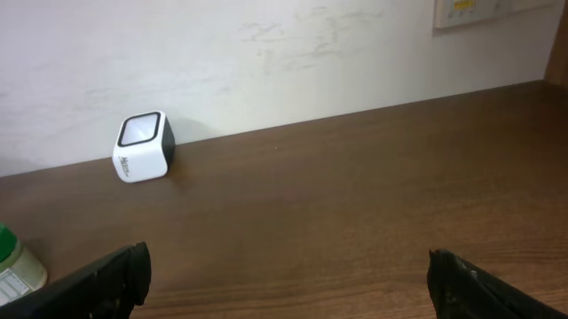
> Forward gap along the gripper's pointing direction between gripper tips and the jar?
15.8 cm
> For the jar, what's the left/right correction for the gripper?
28.3 cm left
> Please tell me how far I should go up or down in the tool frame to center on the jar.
16.9 cm down
